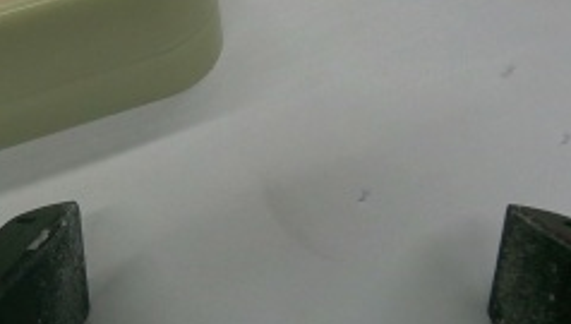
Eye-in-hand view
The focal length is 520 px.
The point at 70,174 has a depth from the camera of 11.1 centimetres.
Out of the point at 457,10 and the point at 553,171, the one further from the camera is the point at 457,10.
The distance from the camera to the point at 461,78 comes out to 13.6 centimetres.
